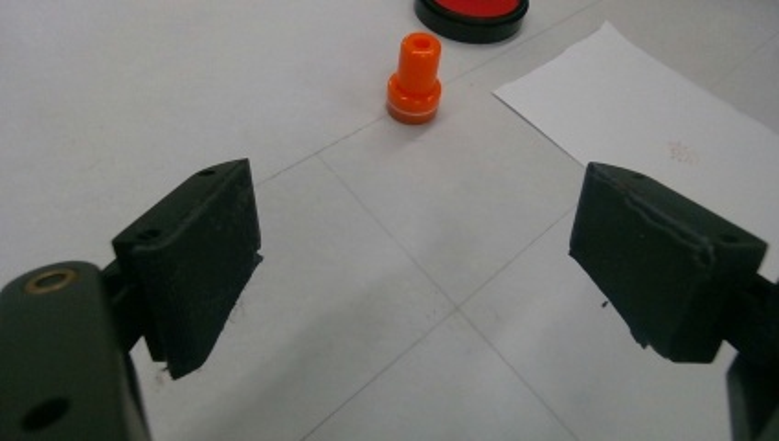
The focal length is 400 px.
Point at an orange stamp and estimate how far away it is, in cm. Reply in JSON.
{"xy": [414, 78], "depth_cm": 17.8}
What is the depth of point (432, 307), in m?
0.147
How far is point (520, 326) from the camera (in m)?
0.146
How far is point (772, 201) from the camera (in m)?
0.187
